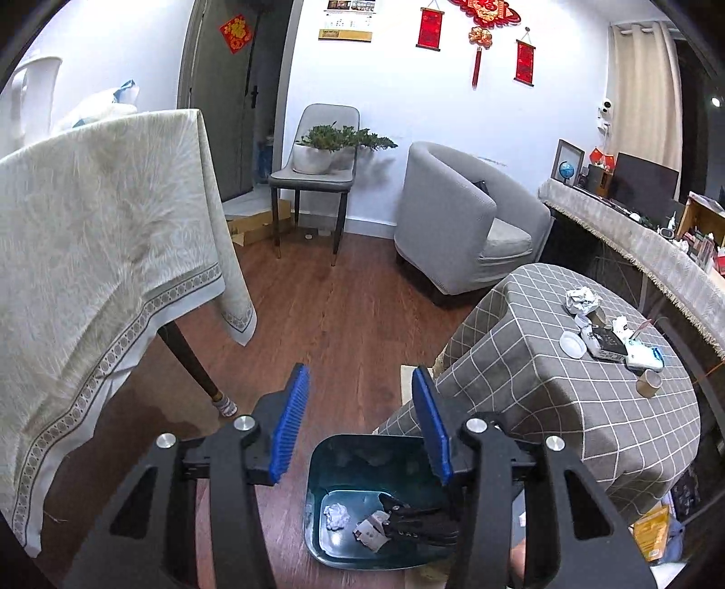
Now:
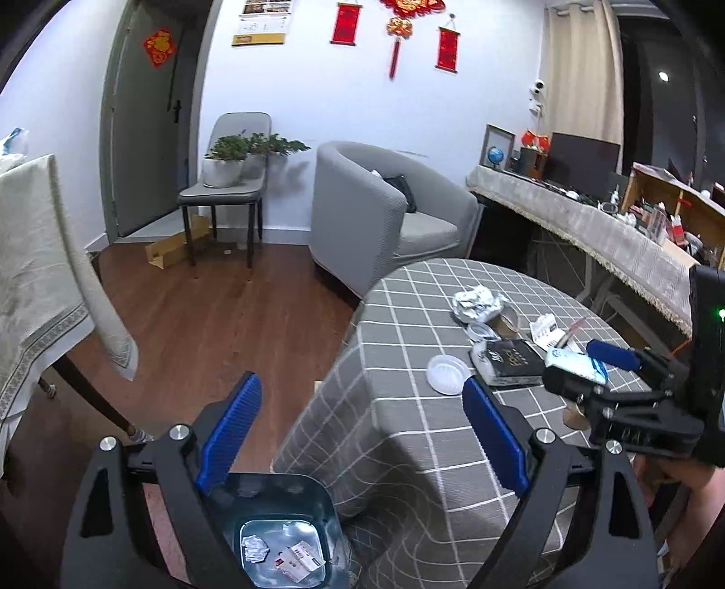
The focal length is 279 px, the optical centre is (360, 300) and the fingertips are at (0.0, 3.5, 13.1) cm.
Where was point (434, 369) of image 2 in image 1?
[564, 341]
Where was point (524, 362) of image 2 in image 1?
[615, 343]
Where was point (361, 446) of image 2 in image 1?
[516, 393]
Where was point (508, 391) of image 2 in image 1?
[605, 362]
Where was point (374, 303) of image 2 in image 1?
[513, 291]
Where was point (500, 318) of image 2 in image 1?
[595, 313]
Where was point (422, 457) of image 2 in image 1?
[570, 393]
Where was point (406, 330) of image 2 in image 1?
[539, 312]
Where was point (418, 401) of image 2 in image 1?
[559, 359]
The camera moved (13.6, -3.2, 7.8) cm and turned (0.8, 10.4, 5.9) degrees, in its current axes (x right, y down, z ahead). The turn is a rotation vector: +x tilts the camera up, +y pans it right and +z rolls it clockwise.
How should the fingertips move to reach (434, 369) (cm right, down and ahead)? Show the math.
Match in image 1: (564, 341)
Lens distortion: too large to triangulate
Depth ≈ 24.2 cm
Right of the camera ≈ 6.8 cm
Down from the camera ≈ 6.3 cm
Offset = (right, down, depth) - fingertips = (6.8, 6.3, 24.2) - (0.0, 3.5, 13.1) = (6.8, 2.8, 11.1) cm
Between the fingers? no
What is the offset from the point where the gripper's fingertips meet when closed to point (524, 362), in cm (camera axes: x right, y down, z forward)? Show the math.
Match in image 1: (615, 343)
Lens distortion: too large to triangulate
Depth ≈ 23.4 cm
Right of the camera ≈ 16.1 cm
Down from the camera ≈ 6.1 cm
Offset = (right, down, depth) - fingertips = (16.1, 6.1, 23.4) - (0.0, 3.5, 13.1) = (16.1, 2.6, 10.3) cm
Between the fingers? no
